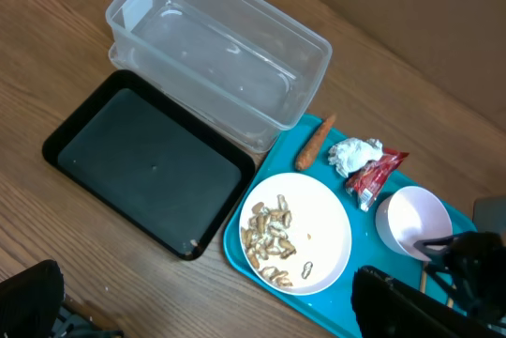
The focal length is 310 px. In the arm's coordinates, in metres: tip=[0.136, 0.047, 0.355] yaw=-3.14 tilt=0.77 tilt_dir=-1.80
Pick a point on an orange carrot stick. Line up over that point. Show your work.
Orange carrot stick: at (308, 153)
Spot straight below the gripper: (152, 264)
Gap right in the image ≈ 0.244 m
Gap up in the image ≈ 0.180 m
Image right, in the arm's axes = (cos(yaw), sin(yaw)) = (cos(-3.14), sin(-3.14)) = (-1.000, -0.002)
Image up, in the arm's axes = (-sin(yaw), cos(yaw)) = (0.002, -1.000)
Move = gap right × image right + gap up × image up = 0.244 × (-1.000, -0.002) + 0.180 × (0.002, -1.000) = (-0.244, -0.180) m
Goal = tip + move = (0.136, 0.047) + (-0.244, -0.180) = (-0.108, -0.133) m
Length of the move = √((-0.244)² + (-0.180)²) = 0.303 m
Already lined up (within 0.02 m)? 0.303 ≥ 0.02, so no
